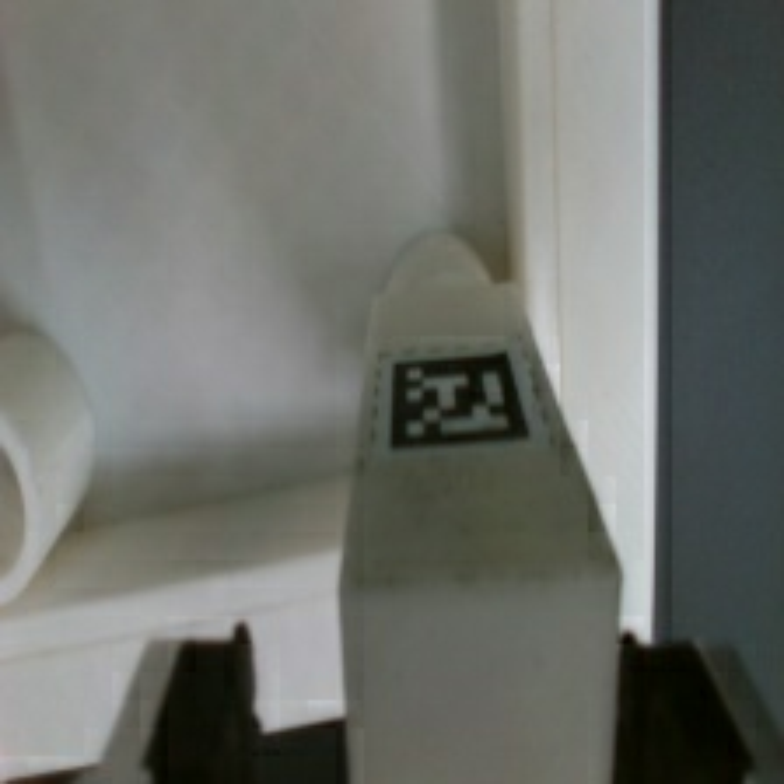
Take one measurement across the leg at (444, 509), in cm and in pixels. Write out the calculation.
True size ≈ 3.1 cm
Opposite edges: (351, 509), (596, 509)
Size in the image = 596 − 351 = 245 px
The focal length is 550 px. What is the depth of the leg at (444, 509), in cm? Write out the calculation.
Depth = focal length × true size ÷ size in the image = 550 × 3.1 ÷ 245 = 7.0 cm
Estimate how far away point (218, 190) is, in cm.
14.3
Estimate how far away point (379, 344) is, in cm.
10.6
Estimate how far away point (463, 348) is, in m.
0.102
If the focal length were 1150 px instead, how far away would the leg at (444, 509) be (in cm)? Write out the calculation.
Depth = focal length × true size ÷ size in the image = 1150 × 3.1 ÷ 245 = 14.6 cm
